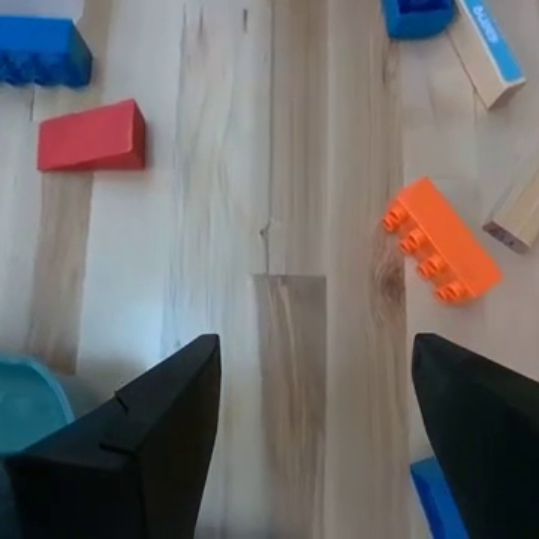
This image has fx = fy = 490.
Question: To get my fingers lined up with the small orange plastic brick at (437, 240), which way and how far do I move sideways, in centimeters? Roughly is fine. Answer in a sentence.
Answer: Seen from the wrist camera, the small orange plastic brick at (437, 240) is offset from the fingertips by 7 cm right.

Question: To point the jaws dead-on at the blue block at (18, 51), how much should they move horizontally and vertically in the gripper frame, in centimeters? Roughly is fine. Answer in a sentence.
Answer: Aligning the claw with the blue block at (18, 51) in the gripper's frame takes 14 cm left and 8 cm up.

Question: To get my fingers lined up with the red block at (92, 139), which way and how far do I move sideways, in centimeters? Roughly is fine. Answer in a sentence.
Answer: Seen from the wrist camera, the red block at (92, 139) is offset from the fingertips by 11 cm left.

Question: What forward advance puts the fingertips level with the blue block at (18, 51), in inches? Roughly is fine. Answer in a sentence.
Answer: Measured along the approach axis, the fingertips are short of the blue block at (18, 51) by 7 in.

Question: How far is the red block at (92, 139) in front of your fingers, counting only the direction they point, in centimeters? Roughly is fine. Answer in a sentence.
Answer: The approach depth from the fingertips to the red block at (92, 139) is about 17 cm.

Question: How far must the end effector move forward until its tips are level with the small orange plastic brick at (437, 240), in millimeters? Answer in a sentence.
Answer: The approach depth from the fingertips to the small orange plastic brick at (437, 240) is about 135 mm.

